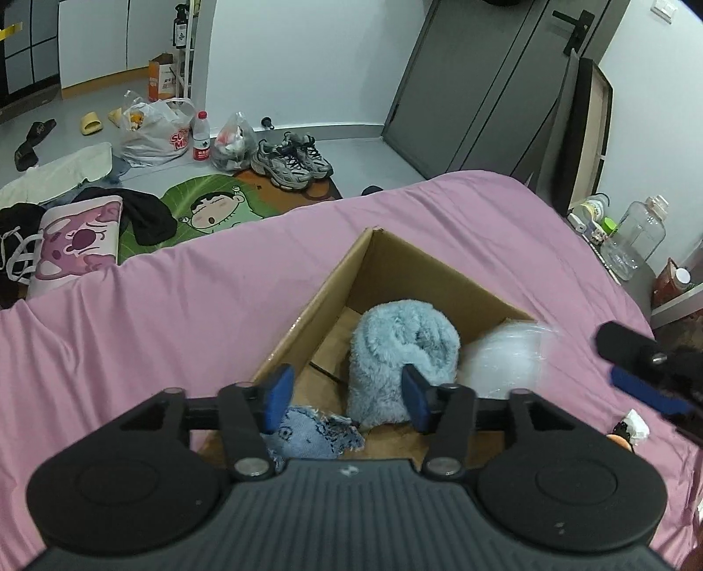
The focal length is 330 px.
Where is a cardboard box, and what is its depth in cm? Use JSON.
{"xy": [382, 268], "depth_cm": 25.7}
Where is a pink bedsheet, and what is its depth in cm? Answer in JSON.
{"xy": [193, 314], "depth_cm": 25.7}
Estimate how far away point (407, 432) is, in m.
0.241
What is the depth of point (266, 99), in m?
1.092
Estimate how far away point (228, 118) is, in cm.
105.3
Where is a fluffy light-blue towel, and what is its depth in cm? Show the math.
Location: (396, 334)
Edges: (349, 361), (456, 368)
Apparent size = √((456 - 349)² + (368 - 361)²) = 107 px
True size ≈ 7.4 cm
Distance = focal length · true size / apparent size = 330 · 7.4 / 107 = 22.8 cm
